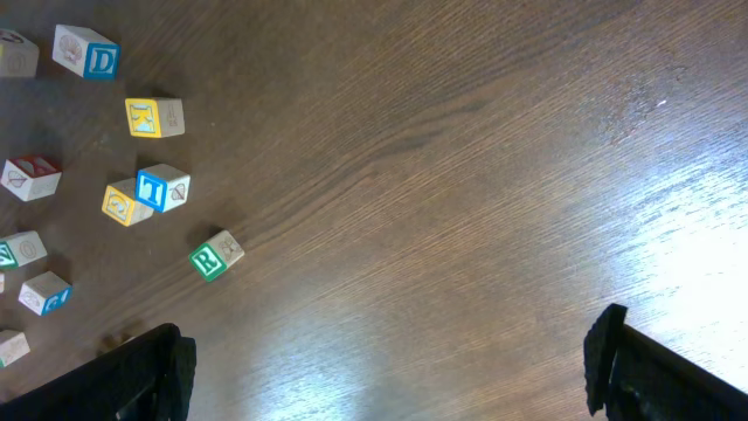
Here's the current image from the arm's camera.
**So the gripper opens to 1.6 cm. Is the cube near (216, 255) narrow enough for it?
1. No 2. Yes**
1.

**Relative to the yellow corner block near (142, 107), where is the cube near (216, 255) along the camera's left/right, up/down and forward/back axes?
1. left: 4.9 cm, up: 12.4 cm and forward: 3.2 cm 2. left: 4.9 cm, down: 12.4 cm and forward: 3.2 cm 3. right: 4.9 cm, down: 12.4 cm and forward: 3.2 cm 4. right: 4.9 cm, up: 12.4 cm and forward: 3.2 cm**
3.

